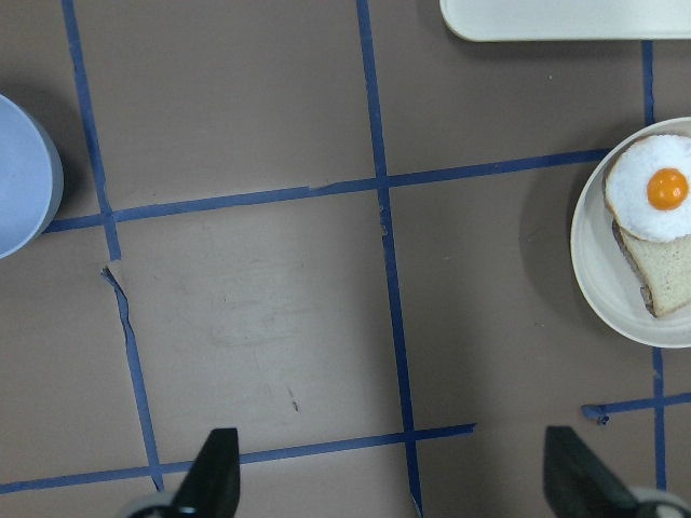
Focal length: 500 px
Viewed upside down, would the bread located at (661, 264) look lower in the photo than the fried egg located at (646, 186)? Answer: no
Does dragging the fried egg located at (646, 186) leftward take it away from the middle of the image? Answer: no
With pixel columns counted from the left edge, is the fried egg located at (646, 186)'s column minus the centre column positive or negative? Answer: positive
Sorting the fried egg located at (646, 186) and the bread located at (661, 264) by pixel row counted from the top, smallest first, which ends up first in the list: the fried egg located at (646, 186) or the bread located at (661, 264)? Answer: the fried egg
Between the bread located at (661, 264) and the image centre, which has the smaller pixel x-coordinate, the object or the centre? Answer: the centre
